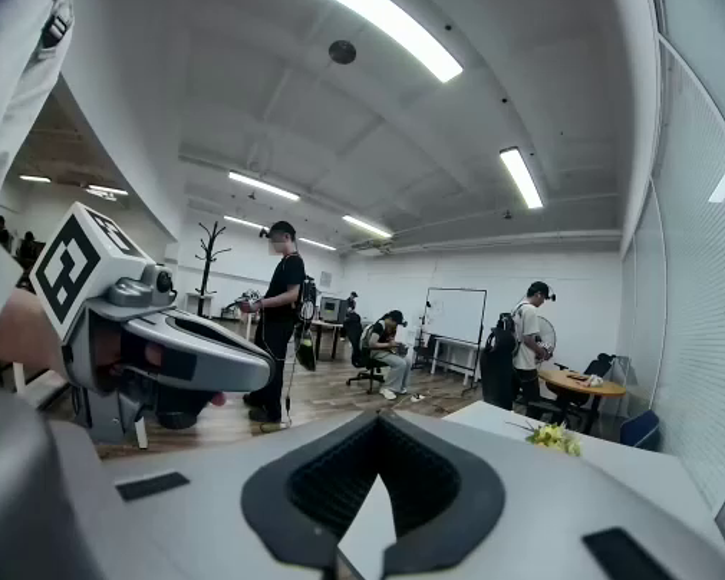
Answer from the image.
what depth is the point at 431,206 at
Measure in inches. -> Roughly 193.6 inches.
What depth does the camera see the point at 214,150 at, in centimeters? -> Roughly 366.9 centimeters.
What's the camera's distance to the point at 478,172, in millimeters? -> Roughly 3457 millimeters.
